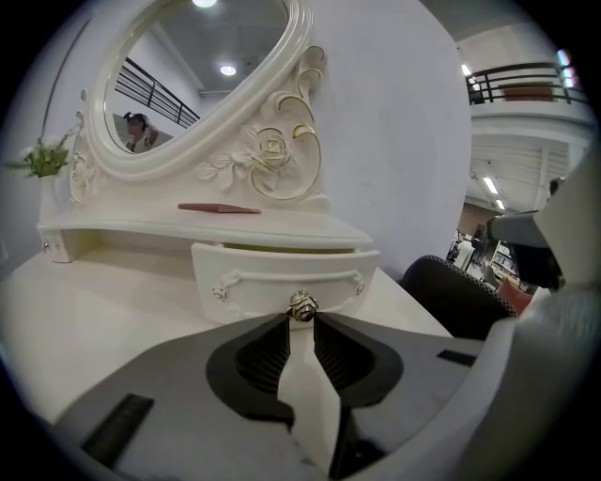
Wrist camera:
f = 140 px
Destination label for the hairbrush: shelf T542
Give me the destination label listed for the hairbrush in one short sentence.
The hairbrush is to go to shelf T542.
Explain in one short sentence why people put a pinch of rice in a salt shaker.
The rice absorbs moisture, which helps keep the salt from clumping.
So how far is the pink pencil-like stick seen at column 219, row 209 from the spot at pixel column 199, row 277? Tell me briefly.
Estimated: 4 inches.
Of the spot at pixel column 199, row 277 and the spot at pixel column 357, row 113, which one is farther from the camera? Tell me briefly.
Farther: the spot at pixel column 357, row 113
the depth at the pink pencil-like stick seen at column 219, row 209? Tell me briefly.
6 inches.
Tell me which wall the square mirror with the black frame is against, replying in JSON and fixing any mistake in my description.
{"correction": "The mirror is rounded with a white frame, not square with a black one", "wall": "the pale wall behind the dressing table"}
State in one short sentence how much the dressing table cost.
I can't tell what the dressing table cost from a photo.
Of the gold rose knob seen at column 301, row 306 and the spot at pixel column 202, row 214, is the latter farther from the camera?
yes
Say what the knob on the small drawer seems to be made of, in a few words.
Gold-toned metal, by the look of it
